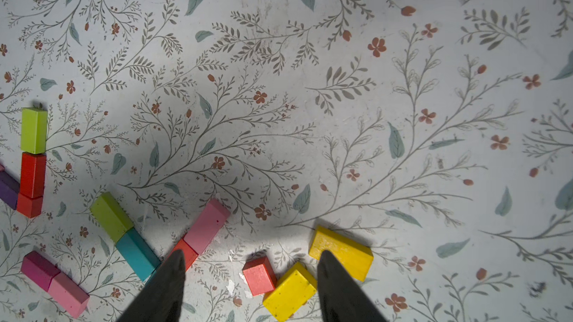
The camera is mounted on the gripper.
Query: Estimate the sideways and vertical offset of the magenta-pink building block located at (64, 290) from the gripper's line of sight. Measure in centimetres.
Result: You'd go 28.3cm to the left and 27.3cm down.
Query: Quick one: is the red block located at (31, 184) leftward of the tool tip?
Result: yes
Query: What's the straight-line gap from fingertip to the pink block located at (199, 237), in centimetres?
Result: The fingertips are 21.9cm from the pink block located at (199, 237).
Query: How far in front of the end effector tip, along its axis, is the magenta-pink building block located at (64, 290), in centimetres?
Result: Something like 15.1cm.
